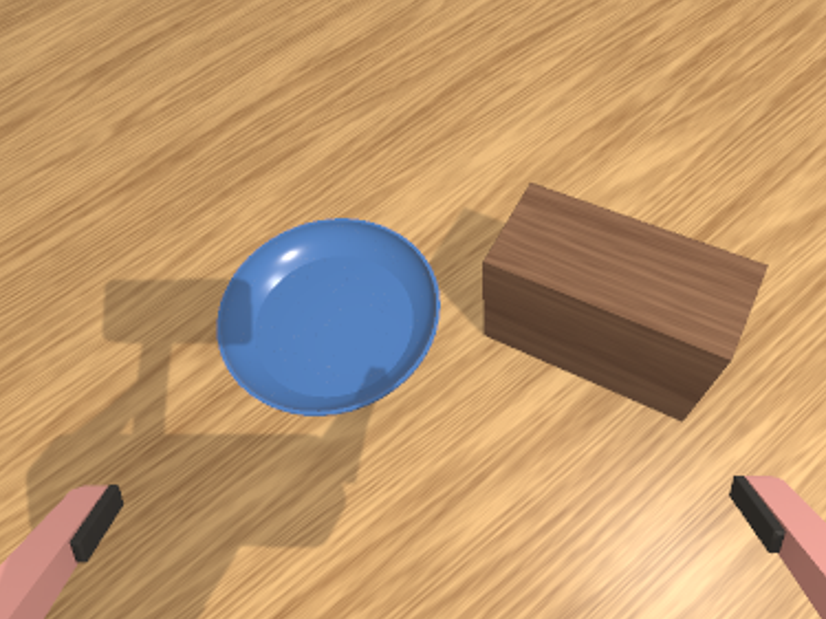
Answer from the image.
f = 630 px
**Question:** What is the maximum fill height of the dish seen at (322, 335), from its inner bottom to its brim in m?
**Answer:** 0.016

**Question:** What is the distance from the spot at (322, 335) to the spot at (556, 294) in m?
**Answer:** 0.140

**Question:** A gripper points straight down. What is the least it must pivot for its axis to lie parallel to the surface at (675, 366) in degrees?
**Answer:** 0

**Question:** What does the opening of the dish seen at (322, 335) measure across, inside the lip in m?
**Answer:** 0.121

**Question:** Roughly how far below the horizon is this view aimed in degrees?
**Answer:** 59

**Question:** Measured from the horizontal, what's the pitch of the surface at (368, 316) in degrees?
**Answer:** 0

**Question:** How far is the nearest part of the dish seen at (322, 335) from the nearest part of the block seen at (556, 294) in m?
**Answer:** 0.023

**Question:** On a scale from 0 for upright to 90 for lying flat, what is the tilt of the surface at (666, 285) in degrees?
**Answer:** 90

